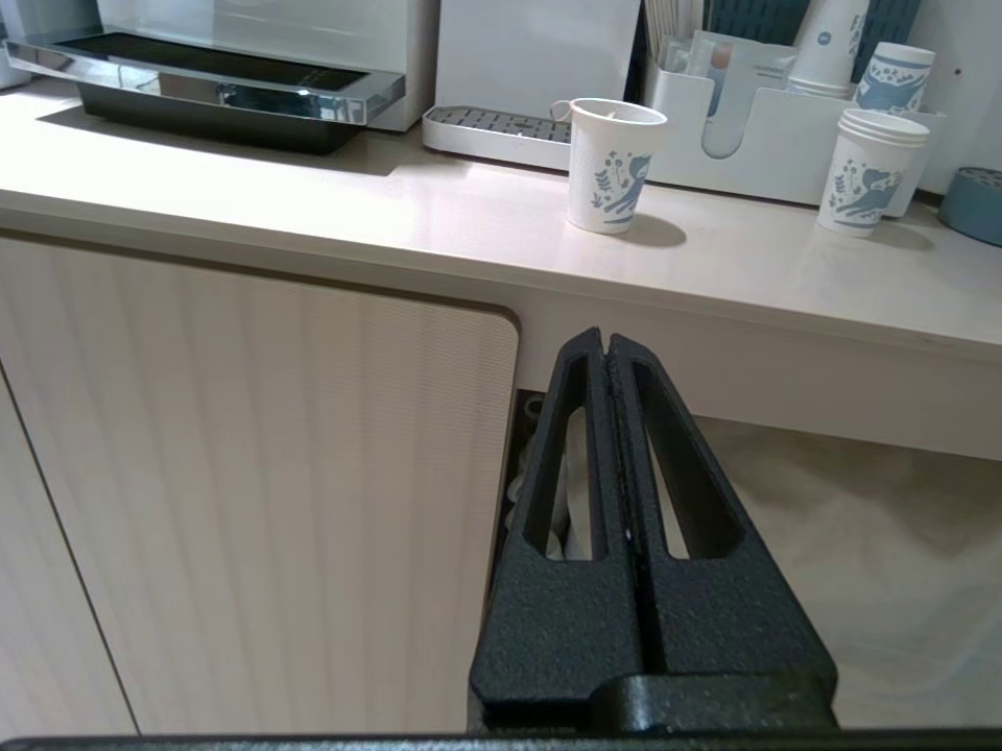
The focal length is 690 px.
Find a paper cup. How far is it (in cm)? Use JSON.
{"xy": [891, 87], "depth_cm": 63.4}
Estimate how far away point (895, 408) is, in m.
0.519
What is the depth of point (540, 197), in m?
0.594
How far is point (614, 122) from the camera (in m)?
0.485
